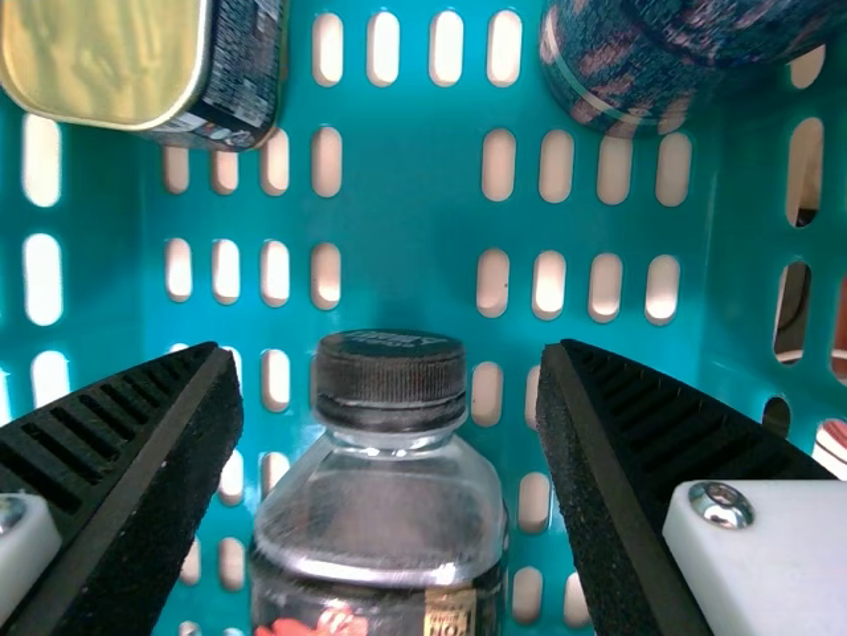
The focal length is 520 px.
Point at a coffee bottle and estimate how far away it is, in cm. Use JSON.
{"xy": [383, 498], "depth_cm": 12.1}
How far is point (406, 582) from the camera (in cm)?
11.2
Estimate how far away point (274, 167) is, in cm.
16.9
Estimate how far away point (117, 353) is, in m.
0.172
